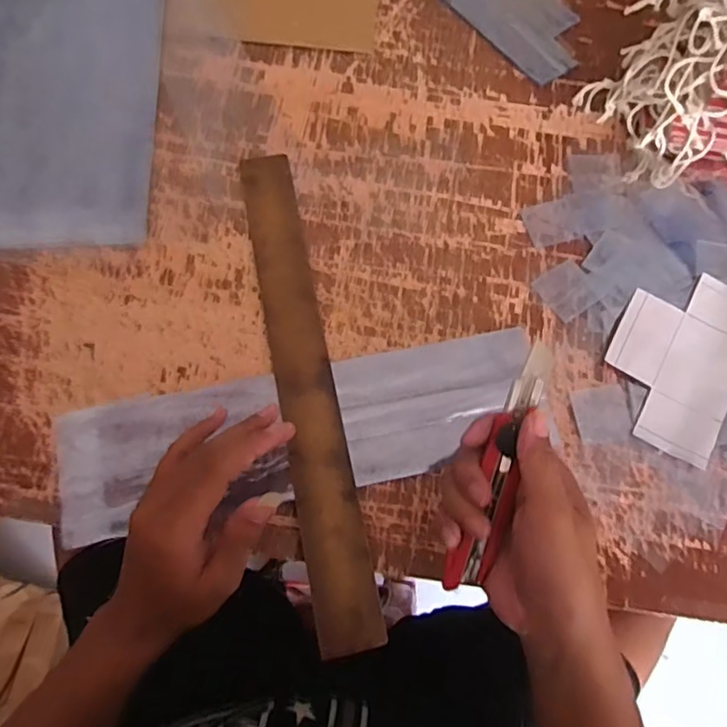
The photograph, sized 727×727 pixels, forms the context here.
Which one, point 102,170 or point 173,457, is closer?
point 173,457

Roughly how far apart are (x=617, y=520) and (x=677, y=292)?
21.0cm

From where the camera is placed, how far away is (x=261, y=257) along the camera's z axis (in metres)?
0.514

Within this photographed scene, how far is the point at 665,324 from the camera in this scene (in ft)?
1.618

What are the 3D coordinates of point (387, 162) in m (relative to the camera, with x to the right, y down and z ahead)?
(0.024, -0.198, 0.559)

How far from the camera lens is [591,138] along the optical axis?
1.909ft

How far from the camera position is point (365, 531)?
429mm

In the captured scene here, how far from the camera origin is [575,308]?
0.504m

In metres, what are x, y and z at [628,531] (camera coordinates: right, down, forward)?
(0.209, 0.132, 0.446)

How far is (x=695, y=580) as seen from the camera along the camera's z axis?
0.432 meters

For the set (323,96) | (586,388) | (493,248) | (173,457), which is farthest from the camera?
(323,96)

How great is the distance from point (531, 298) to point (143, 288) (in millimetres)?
346

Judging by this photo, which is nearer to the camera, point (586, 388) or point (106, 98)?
point (586, 388)

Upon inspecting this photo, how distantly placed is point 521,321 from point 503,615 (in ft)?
0.816

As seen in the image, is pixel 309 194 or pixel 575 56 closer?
pixel 309 194

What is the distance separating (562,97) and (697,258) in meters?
0.222

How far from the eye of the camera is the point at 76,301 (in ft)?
1.616

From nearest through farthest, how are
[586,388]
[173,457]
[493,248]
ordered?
[173,457] < [586,388] < [493,248]

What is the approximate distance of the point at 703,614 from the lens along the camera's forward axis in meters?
0.424

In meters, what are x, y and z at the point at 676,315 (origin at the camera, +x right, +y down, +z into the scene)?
(0.273, -0.042, 0.495)

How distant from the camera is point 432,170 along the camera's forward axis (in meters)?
0.559

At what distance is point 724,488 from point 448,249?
0.304 metres

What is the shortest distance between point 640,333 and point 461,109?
0.292 metres
